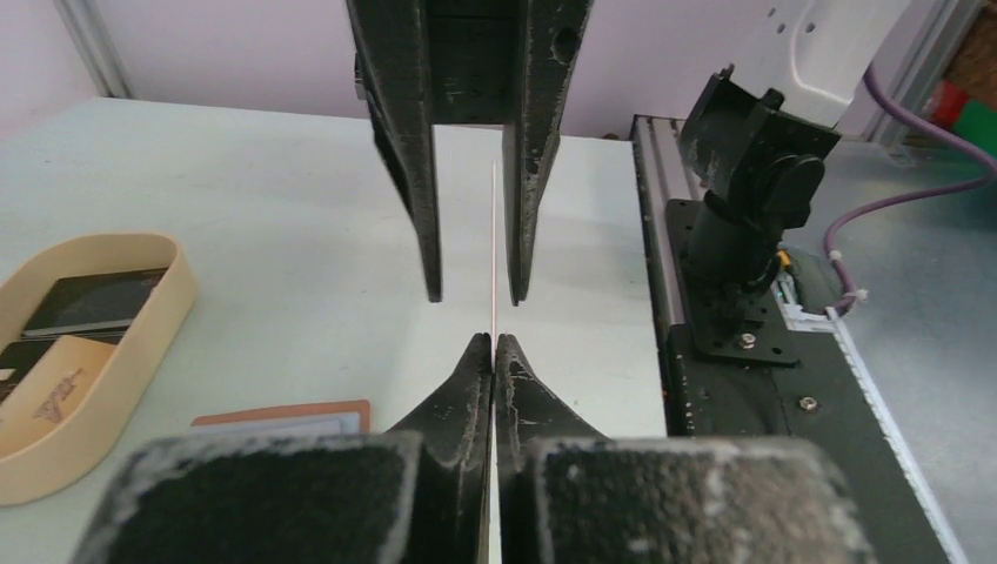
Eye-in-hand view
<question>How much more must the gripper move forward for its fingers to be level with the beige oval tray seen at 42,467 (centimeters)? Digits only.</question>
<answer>0.8</answer>
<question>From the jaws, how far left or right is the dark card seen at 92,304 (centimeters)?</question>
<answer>28.0 to the left</answer>
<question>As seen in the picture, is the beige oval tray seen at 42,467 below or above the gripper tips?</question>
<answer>below</answer>
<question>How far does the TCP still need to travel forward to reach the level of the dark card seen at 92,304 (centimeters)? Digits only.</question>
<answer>12.8</answer>
